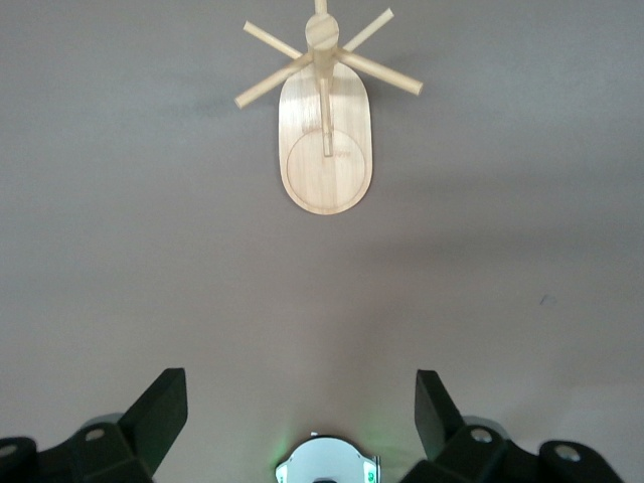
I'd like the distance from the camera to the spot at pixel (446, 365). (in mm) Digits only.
680
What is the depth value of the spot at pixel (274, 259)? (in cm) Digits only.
62.8
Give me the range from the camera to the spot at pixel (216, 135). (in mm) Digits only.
578
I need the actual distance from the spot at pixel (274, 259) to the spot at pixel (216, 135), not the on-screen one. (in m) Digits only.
0.208
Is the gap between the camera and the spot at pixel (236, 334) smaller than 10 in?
no
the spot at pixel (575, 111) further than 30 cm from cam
yes
